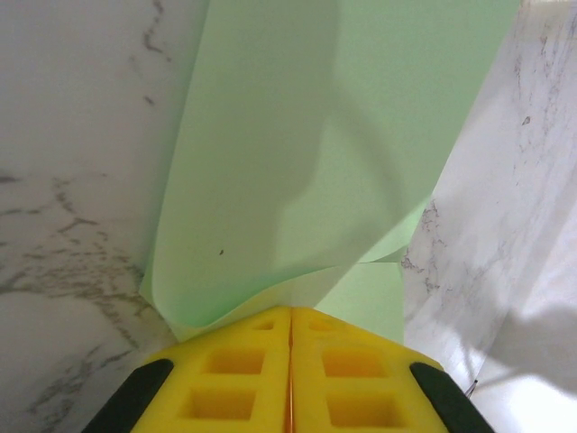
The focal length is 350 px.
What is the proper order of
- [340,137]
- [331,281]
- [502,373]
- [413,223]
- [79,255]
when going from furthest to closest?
[502,373], [413,223], [331,281], [340,137], [79,255]

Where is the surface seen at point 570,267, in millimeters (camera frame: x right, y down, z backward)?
(441, 82, -545)

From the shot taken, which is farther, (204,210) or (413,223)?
(413,223)

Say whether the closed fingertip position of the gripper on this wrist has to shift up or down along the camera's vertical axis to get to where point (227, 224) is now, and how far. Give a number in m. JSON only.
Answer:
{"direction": "up", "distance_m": 0.028}

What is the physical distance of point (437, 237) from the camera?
0.159 m

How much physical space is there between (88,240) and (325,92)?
0.168 ft

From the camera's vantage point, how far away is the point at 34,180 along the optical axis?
1.65 inches

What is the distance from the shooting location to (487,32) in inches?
4.63

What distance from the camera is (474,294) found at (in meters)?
0.280

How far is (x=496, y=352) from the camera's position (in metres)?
0.601

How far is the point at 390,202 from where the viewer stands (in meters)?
0.110

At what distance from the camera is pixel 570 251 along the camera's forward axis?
546 millimetres

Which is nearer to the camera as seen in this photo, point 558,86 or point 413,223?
point 413,223

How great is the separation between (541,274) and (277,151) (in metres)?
0.658

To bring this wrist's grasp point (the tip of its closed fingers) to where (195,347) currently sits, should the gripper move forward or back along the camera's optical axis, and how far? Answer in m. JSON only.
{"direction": "back", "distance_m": 0.027}

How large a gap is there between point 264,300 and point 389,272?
2.52 inches

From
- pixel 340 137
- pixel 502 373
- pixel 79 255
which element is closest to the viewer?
pixel 79 255

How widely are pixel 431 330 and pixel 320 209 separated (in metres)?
0.172

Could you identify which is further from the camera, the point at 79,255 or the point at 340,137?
the point at 340,137

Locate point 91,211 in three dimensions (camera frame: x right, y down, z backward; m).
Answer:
(-0.027, 0.000, -0.048)

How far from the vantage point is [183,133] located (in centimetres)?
5.3

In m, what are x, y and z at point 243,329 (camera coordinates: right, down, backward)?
(-0.009, 0.025, -0.076)

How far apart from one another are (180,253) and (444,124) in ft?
0.326

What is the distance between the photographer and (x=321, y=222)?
0.088 m

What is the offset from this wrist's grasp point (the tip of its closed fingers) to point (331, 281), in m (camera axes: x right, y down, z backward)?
(0.012, -0.010, -0.006)

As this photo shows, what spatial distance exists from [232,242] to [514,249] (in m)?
0.371

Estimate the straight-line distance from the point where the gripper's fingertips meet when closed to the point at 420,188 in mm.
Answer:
66
